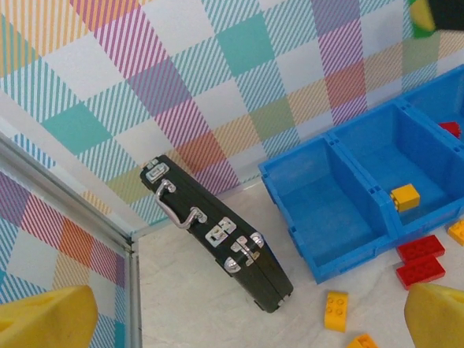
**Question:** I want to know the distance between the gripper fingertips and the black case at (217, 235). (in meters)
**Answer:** About 0.327 meters.

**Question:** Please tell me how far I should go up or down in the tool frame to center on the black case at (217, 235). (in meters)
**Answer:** 0.171 meters down.

